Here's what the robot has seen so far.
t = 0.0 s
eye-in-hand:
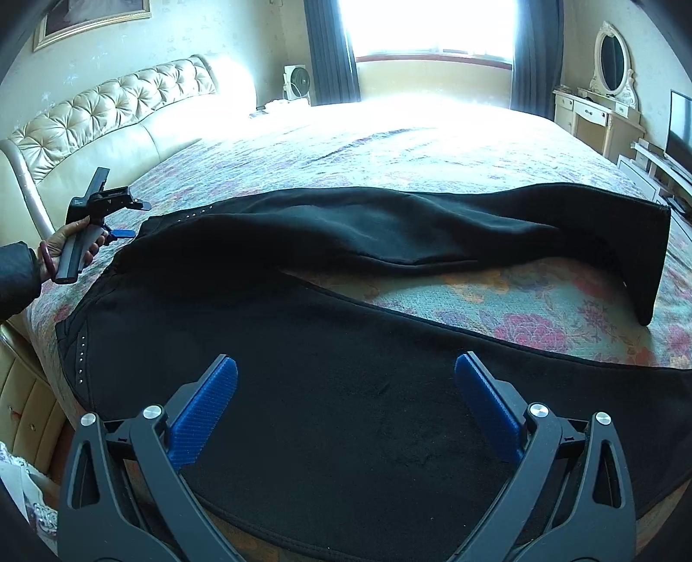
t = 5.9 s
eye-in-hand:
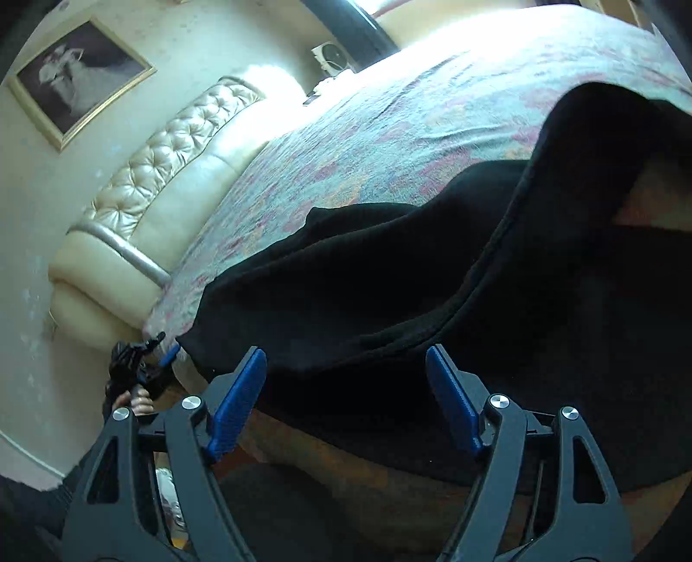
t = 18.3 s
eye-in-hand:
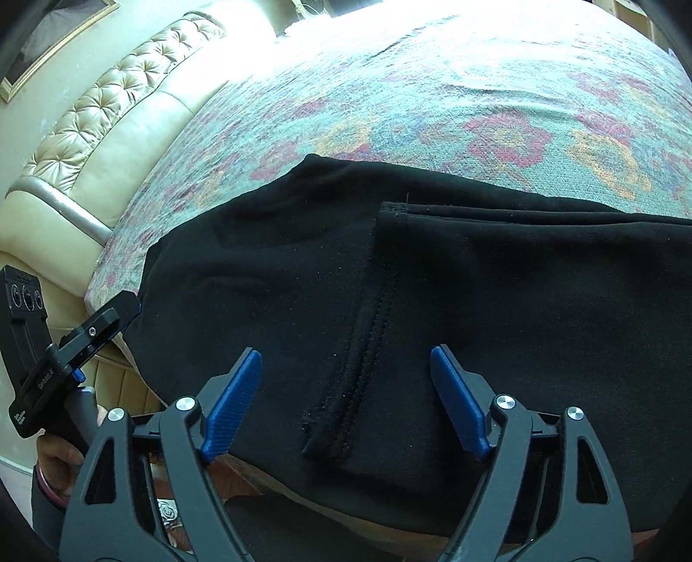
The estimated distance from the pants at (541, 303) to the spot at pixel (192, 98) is 136.5 centimetres.
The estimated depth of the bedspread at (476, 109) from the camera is 18.2 centimetres.
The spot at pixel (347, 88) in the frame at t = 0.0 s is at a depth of 244.4 centimetres.
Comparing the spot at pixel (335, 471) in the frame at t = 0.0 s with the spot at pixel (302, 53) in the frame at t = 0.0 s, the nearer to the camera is the spot at pixel (335, 471) in the frame at t = 0.0 s.
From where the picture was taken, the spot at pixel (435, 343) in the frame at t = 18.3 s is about 11.2 centimetres away.
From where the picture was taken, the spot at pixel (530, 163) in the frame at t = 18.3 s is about 14.2 centimetres away.
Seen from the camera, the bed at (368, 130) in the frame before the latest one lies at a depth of 46.6 centimetres.
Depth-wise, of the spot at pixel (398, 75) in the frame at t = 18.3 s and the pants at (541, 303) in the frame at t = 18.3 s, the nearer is the pants at (541, 303) in the frame at t = 18.3 s.
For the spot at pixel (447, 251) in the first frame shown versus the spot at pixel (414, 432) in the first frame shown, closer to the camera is the spot at pixel (414, 432) in the first frame shown.
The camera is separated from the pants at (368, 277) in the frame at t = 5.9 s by 21.7 centimetres.
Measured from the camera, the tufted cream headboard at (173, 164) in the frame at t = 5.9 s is 101.9 centimetres away.
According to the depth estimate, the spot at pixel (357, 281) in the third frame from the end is 24.3 centimetres from the camera.
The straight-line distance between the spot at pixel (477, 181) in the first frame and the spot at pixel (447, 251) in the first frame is 19.7 centimetres.
